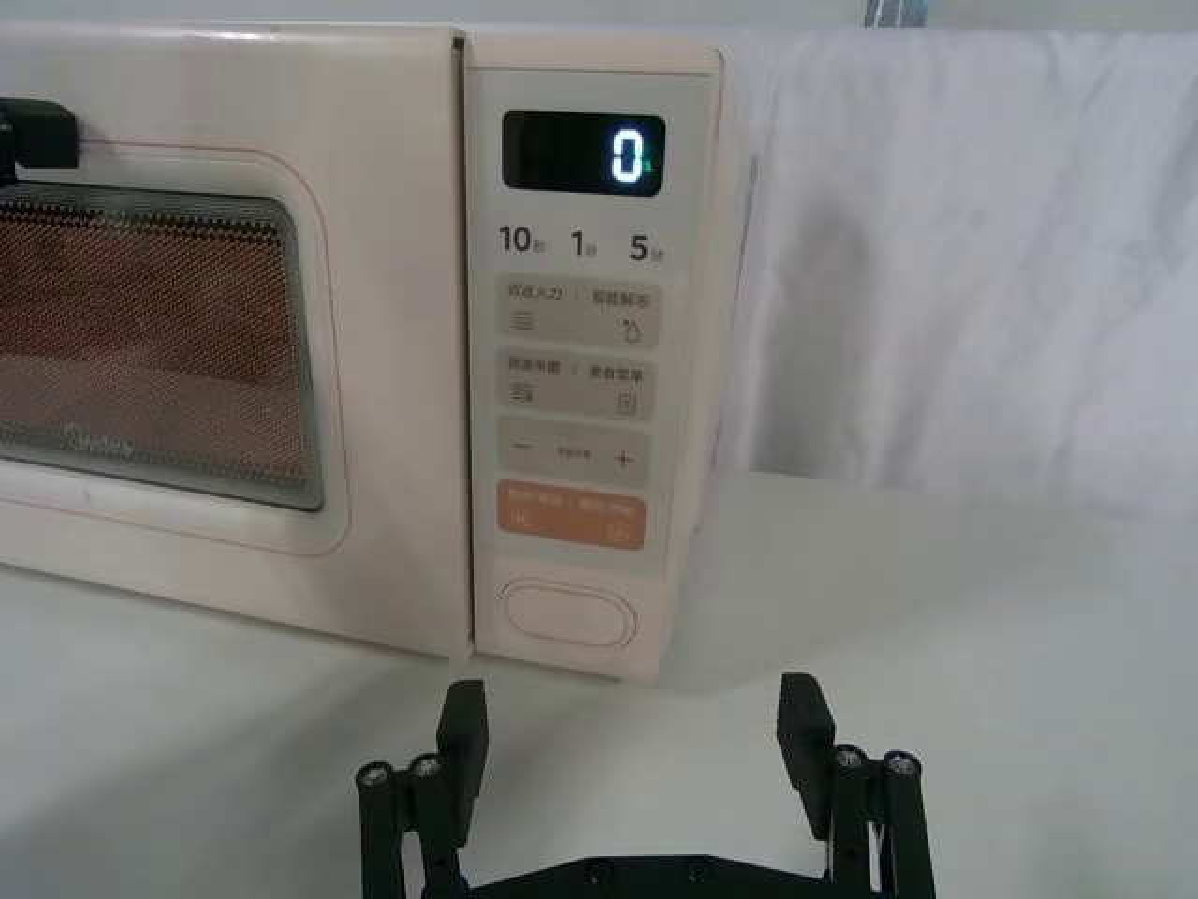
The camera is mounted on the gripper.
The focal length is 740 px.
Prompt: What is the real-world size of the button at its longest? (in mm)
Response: roughly 57 millimeters

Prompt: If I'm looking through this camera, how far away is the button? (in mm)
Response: roughly 304 millimeters

